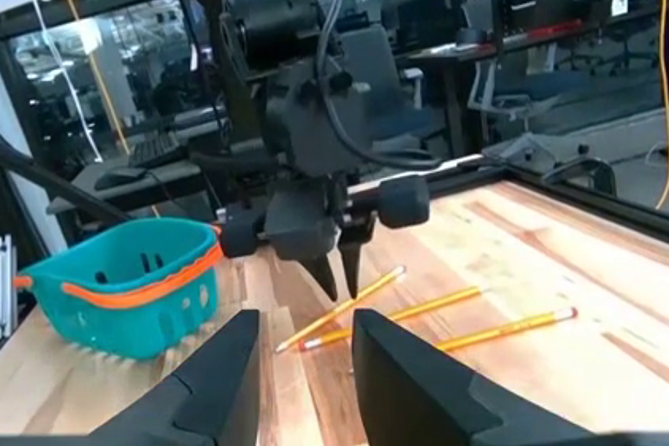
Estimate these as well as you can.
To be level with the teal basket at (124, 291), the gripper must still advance 32 cm.
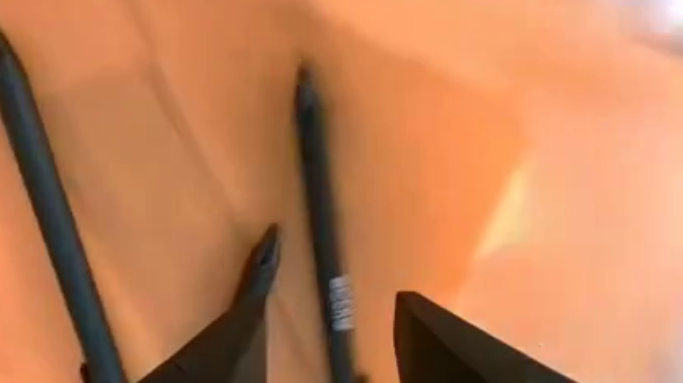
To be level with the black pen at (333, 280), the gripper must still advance 6 cm.
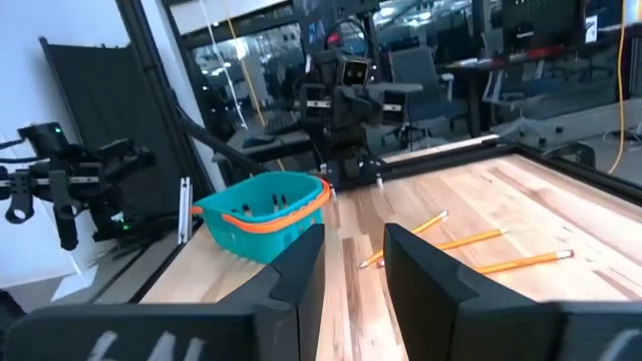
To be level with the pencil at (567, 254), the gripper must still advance 23 cm.
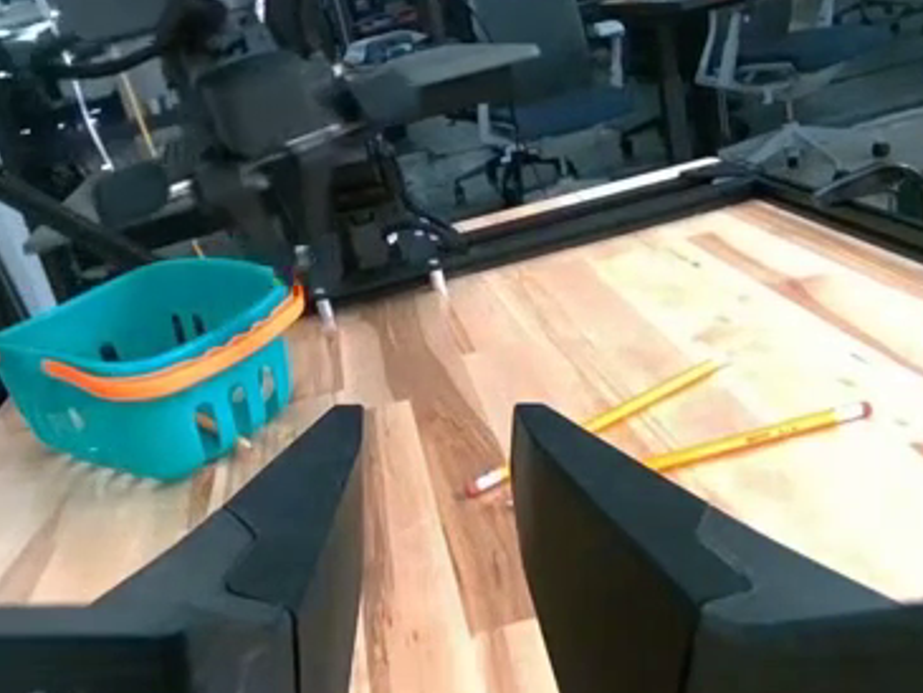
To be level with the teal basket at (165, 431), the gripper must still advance 34 cm.
